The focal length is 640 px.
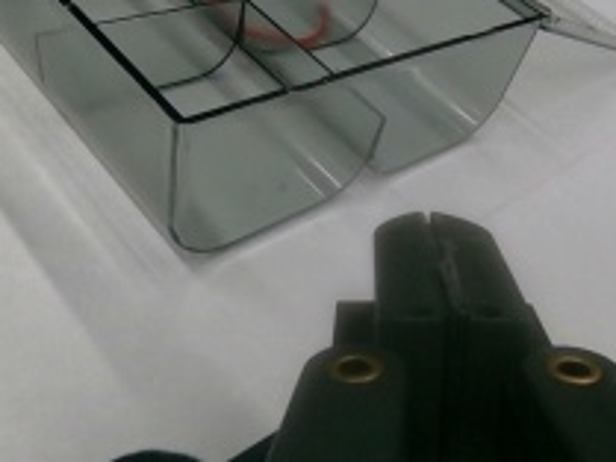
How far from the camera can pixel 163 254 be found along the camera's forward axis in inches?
6.11

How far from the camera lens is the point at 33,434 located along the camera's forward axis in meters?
0.122

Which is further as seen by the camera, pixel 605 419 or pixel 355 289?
pixel 355 289

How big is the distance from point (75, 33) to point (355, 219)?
3.15 inches

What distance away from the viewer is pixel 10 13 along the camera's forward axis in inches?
6.75

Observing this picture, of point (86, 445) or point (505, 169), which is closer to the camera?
point (86, 445)

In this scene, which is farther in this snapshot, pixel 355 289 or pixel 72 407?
pixel 355 289

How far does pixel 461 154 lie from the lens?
0.670 ft

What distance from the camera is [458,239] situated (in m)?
0.100

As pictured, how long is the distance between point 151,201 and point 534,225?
11.0 centimetres

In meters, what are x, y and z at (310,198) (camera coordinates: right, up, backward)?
(0.001, 0.008, -0.170)

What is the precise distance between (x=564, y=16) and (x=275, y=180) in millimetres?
207

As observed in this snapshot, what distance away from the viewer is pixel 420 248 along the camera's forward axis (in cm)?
9.8

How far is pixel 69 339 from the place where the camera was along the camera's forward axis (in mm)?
136

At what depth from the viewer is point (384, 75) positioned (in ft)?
0.486

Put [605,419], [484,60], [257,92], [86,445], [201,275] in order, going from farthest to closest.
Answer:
[257,92] > [484,60] > [201,275] > [86,445] > [605,419]

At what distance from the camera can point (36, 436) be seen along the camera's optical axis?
122 millimetres

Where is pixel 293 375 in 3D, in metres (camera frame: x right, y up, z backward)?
(-0.003, -0.031, -0.140)

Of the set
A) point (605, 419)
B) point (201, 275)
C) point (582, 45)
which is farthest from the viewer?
point (582, 45)

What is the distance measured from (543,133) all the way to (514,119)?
1.2 centimetres

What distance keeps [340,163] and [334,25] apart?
7.9 centimetres

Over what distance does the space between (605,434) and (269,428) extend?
0.274ft

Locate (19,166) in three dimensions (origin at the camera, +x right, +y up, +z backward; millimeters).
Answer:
(-70, 16, -166)
